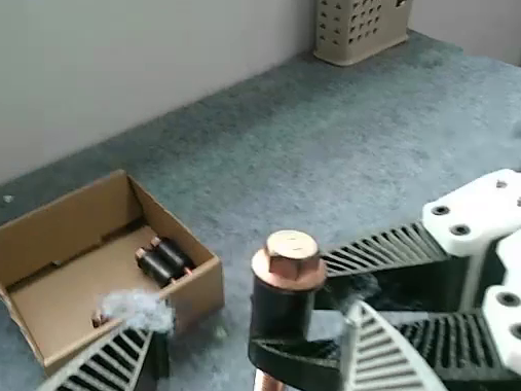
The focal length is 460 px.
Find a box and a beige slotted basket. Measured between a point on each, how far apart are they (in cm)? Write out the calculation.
Box: at (203, 281), depth ~ 36.1 cm
Beige slotted basket: at (362, 23), depth ~ 63.7 cm
Offset in the image plane ~ 39.9 cm
Depth offset = 63.7 - 36.1 = 27.6 cm
Distance = sqrt(offset in the image plane**2 + depth offset**2) = sqrt(39.9**2 + 27.6**2) = 48.5 cm
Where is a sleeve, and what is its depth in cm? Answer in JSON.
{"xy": [283, 310], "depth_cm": 13.6}
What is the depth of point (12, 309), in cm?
34.8
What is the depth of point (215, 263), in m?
0.358
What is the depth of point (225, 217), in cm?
46.8
